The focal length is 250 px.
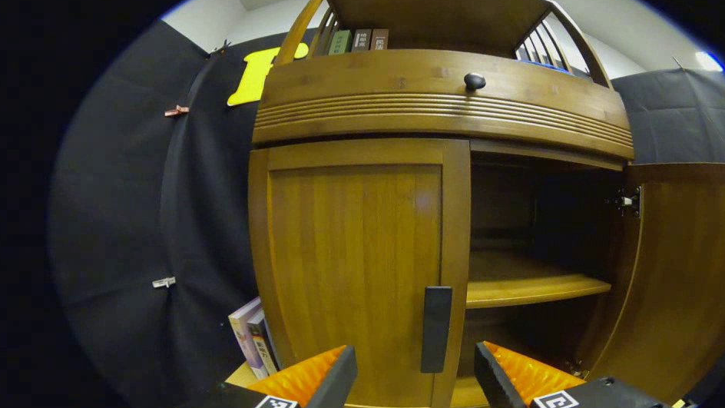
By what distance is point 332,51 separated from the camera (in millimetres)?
495

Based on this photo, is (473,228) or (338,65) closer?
(338,65)

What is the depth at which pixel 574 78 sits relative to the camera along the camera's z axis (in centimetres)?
20.9

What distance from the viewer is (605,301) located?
213mm

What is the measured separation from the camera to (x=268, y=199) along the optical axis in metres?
0.294

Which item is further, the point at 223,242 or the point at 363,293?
the point at 223,242

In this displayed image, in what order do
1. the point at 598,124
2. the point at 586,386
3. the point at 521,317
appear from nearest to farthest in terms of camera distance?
the point at 586,386 → the point at 598,124 → the point at 521,317

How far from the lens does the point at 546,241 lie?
1.477 ft

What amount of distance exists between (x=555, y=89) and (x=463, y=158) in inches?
7.30

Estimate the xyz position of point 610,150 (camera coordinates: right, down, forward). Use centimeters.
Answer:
(31.6, -9.8, 19.3)

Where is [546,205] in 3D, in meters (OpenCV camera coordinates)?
(0.429, -0.009, 0.463)

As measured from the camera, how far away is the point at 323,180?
28.3cm

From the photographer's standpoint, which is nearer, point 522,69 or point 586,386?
point 586,386

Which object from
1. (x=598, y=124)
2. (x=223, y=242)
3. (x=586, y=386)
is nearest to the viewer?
(x=586, y=386)

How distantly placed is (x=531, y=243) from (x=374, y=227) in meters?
0.496

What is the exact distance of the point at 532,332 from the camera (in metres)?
0.443

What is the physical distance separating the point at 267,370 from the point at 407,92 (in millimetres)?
688

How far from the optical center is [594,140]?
0.201m

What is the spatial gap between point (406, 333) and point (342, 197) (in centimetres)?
20.7

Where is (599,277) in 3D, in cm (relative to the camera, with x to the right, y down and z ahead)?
(38.1, 12.6, 24.3)

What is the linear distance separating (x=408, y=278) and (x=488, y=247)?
0.382m

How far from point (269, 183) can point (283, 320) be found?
0.209m

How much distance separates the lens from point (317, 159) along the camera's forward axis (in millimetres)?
280
